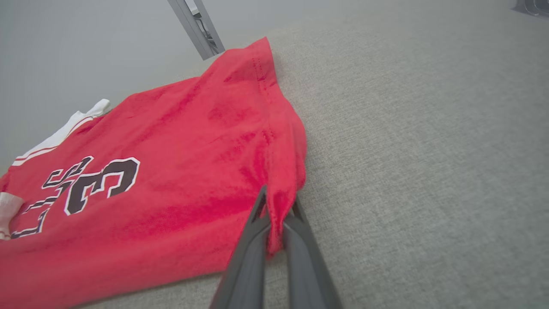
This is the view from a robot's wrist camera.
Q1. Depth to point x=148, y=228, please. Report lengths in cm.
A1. Roughly 12.9cm from the viewpoint.

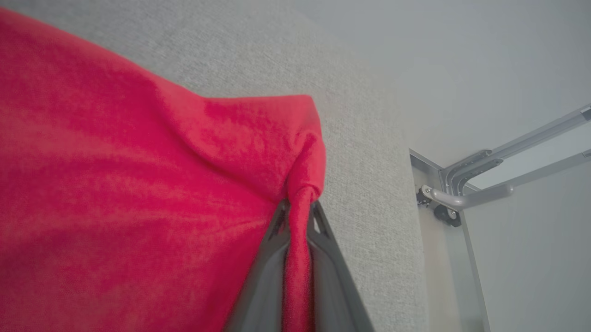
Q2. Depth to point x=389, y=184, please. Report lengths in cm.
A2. Roughly 20.1cm from the viewpoint.

